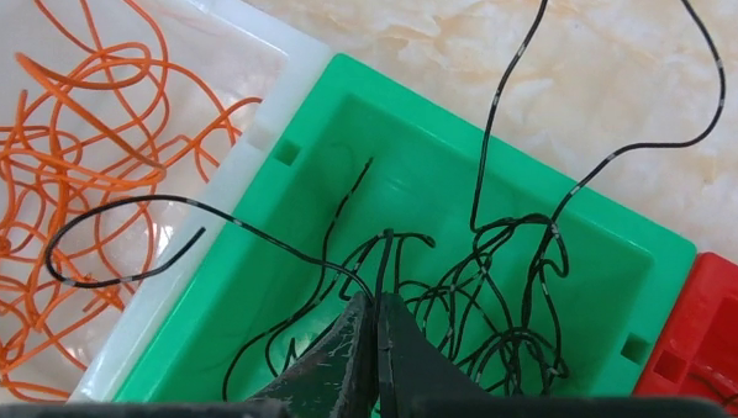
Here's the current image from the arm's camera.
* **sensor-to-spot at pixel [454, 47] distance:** 9.7 in
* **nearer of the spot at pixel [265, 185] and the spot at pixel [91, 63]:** The spot at pixel [265, 185]
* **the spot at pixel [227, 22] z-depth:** 6.6 in
